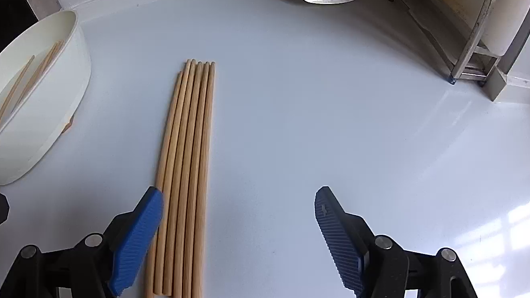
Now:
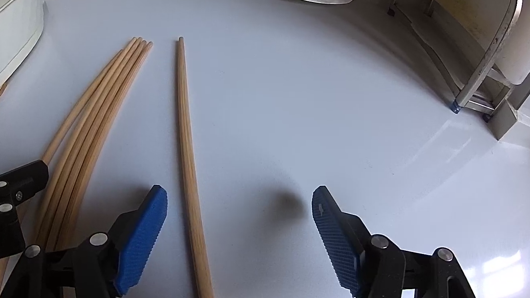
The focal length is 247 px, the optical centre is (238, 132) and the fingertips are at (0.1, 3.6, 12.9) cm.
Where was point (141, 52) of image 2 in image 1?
[200, 73]
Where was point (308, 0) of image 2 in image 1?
[319, 2]
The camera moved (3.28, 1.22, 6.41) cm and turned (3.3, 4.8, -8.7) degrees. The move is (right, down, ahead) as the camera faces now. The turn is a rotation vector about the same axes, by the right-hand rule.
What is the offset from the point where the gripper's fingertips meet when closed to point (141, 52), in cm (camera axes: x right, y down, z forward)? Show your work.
Same point in image 1: (200, 73)
Lens distortion: too large to triangulate
Depth ≈ 19.7 cm
Right of the camera ≈ -8.6 cm
Down from the camera ≈ -7.1 cm
From the fingertips = (right, down, depth) - fingertips = (-8.6, -7.1, 19.7) - (0.1, 3.6, 12.9) = (-8.7, -10.7, 6.8) cm
Is that point where the fingertips would close? no
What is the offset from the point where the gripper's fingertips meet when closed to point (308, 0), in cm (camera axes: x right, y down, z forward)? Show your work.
Same point in image 1: (319, 2)
Lens distortion: large, but it has little effect on this depth
Corrected for the turn = (319, 2) rotated by (-3.3, -4.8, 8.7) degrees = (311, 34)
Shift in y = 34 - 0 = 34 px
Pixels from centre = 34 - 132 = -98 px
Depth = (focal length · move down - pixels from centre · move ahead) / shift = (247 · 1.22 - (-98) · 6.41) / 34 = (301.34 - (-628.18)) / 34 = 929.52 / 34 = 27.3 cm
Right of the camera ≈ 8.9 cm
Down from the camera ≈ -17.0 cm
From the fingertips = (right, down, depth) - fingertips = (8.9, -17.0, 27.3) - (0.1, 3.6, 12.9) = (8.8, -20.6, 14.4) cm
Is that point where the fingertips would close? no
